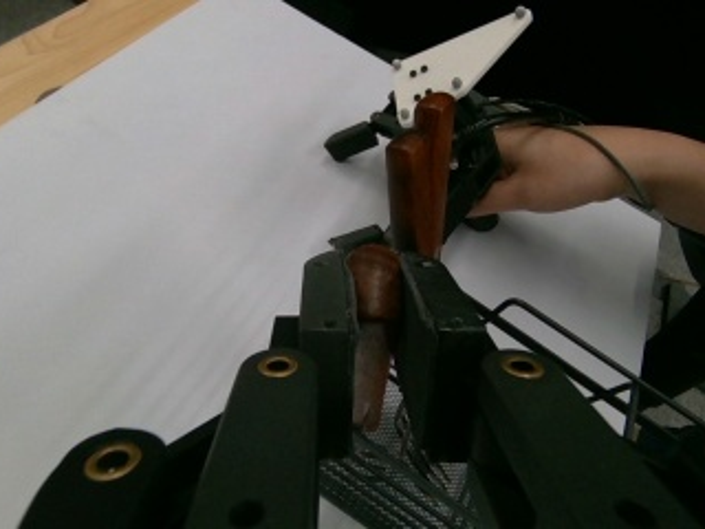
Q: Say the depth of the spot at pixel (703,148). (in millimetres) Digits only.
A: 315
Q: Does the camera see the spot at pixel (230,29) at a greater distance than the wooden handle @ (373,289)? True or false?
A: True.
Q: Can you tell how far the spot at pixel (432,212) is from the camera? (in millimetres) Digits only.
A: 171
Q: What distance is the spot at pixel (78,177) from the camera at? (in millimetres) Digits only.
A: 318
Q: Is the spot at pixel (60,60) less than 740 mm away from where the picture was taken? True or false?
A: True.
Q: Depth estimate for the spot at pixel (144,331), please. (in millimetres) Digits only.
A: 283
